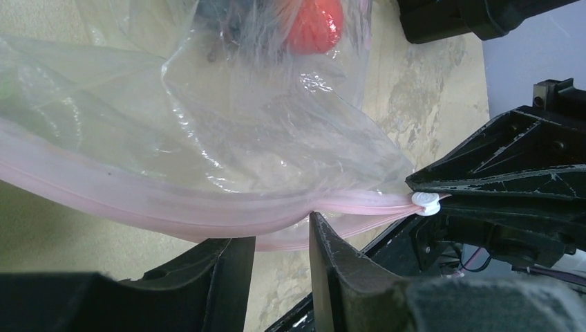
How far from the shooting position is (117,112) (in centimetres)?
19.7

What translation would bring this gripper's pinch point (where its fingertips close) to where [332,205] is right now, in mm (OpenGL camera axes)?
(26, 4, -10)

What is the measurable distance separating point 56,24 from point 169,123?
8.5cm

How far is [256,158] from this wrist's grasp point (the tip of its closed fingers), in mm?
114

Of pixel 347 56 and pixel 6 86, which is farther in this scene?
pixel 347 56

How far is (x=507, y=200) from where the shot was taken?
0.17 metres

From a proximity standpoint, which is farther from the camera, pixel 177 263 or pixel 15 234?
pixel 15 234

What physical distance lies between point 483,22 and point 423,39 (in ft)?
0.28

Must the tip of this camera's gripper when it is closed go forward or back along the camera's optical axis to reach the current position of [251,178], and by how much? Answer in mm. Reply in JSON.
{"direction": "forward", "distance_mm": 103}

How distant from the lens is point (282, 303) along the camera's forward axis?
0.963 feet

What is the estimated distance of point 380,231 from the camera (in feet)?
1.27

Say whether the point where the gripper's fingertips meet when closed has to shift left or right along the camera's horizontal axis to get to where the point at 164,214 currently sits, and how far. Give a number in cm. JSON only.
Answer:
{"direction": "left", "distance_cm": 4.1}

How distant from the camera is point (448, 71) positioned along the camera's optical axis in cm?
47.5

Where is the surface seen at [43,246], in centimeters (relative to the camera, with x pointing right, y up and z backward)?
(-15.4, -4.8, -17.9)

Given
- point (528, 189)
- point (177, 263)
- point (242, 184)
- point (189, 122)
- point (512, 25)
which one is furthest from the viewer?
point (512, 25)

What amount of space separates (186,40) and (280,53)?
80 millimetres

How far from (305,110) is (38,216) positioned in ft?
0.71

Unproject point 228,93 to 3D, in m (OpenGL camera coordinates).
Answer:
(-0.056, 0.061, -0.243)

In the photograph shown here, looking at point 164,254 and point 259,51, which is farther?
point 259,51

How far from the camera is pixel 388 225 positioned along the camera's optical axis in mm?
395

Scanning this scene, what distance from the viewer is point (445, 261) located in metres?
0.47

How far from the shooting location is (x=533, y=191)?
0.15 metres

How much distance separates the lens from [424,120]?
1.437ft

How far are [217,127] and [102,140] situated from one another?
7.8 centimetres

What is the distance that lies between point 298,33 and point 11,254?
248 mm

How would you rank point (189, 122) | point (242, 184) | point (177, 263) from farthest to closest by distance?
1. point (242, 184)
2. point (189, 122)
3. point (177, 263)

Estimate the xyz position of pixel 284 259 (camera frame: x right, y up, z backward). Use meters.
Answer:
(-0.012, -0.091, -0.293)
